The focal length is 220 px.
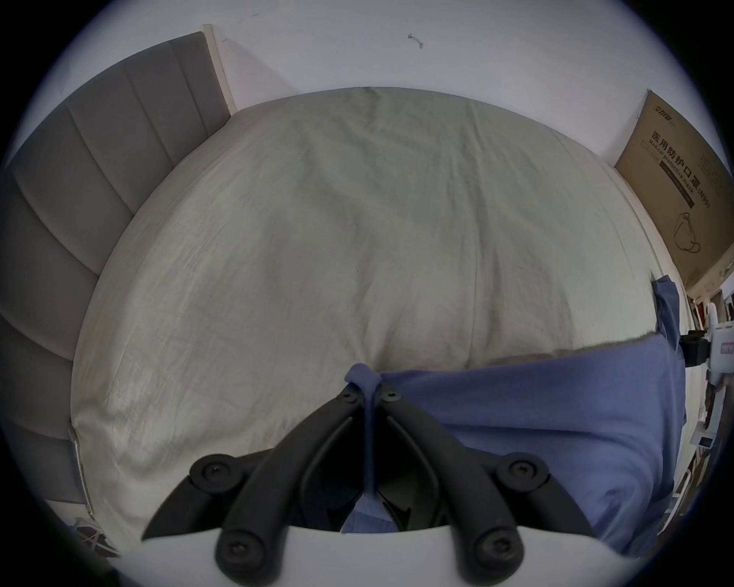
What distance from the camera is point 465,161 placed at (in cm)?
21.8

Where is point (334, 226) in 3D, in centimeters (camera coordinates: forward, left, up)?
(17.0, 2.7, 5.5)

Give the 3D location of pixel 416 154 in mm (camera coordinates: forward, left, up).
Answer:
(222, -59, 168)

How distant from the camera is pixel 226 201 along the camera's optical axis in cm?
20.0

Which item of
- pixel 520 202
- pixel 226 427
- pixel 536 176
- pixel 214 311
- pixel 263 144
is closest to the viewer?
pixel 226 427

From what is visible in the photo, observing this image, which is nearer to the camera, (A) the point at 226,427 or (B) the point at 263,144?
(A) the point at 226,427

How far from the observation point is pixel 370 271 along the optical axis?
0.491ft

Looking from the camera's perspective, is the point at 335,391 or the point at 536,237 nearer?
the point at 335,391

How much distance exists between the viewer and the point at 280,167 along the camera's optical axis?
0.727 feet

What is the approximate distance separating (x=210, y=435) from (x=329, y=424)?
105mm

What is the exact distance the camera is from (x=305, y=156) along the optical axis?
0.752ft

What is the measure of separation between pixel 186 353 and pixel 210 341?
0.027 m

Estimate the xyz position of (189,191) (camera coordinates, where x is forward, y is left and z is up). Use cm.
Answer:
(22.9, 26.5, 15.4)

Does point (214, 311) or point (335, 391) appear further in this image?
point (214, 311)

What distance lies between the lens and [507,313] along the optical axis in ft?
0.436

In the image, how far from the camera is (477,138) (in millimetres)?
256

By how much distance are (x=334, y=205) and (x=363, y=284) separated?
85 millimetres

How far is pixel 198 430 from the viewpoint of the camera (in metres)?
0.100

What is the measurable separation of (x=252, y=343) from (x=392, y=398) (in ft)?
0.317

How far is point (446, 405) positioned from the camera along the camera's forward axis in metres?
0.118

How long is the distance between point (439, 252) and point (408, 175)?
101mm

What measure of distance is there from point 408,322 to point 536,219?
0.187 metres

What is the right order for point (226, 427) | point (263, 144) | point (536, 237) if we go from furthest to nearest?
point (263, 144) > point (536, 237) > point (226, 427)
